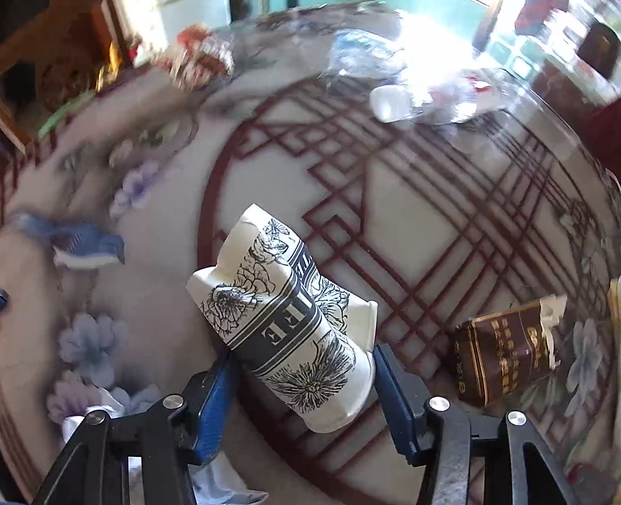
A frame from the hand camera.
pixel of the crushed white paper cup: (285, 327)
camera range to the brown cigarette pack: 4.4 in.
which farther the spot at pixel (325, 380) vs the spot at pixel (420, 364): The spot at pixel (420, 364).
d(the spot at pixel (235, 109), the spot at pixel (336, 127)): 3.4 in.
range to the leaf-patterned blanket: No leaf-patterned blanket visible.
